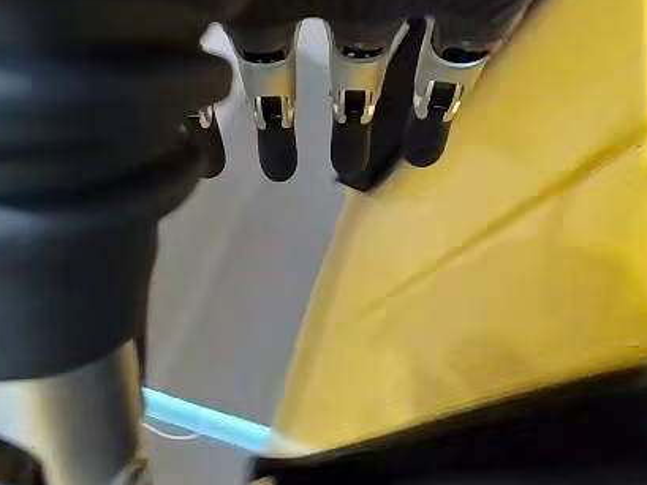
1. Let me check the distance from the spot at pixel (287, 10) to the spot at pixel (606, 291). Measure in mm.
136 millimetres.
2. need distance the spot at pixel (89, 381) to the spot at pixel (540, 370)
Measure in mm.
155 millimetres.
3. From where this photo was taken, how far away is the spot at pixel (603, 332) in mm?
158 millimetres.
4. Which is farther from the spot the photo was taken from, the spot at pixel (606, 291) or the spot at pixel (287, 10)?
The spot at pixel (606, 291).
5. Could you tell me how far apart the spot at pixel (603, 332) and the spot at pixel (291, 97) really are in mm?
123 millimetres.
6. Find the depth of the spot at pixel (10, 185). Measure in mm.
49 millimetres.
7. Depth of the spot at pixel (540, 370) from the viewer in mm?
175 millimetres.
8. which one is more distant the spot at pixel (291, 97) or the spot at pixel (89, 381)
The spot at pixel (291, 97).
